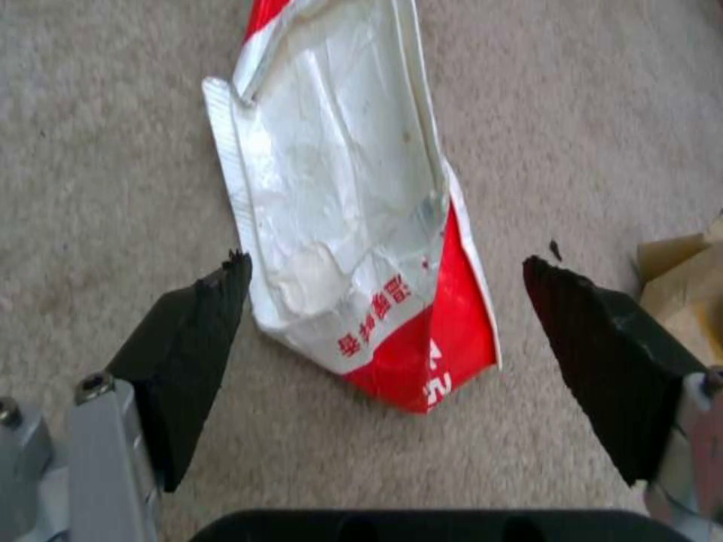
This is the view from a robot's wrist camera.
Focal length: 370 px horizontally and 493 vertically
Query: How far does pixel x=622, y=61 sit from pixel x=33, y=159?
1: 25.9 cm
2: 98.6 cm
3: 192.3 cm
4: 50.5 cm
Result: 4
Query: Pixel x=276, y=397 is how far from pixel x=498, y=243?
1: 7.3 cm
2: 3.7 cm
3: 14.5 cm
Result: 3
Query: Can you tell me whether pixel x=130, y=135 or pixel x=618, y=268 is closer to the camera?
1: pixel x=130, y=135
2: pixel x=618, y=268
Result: 1
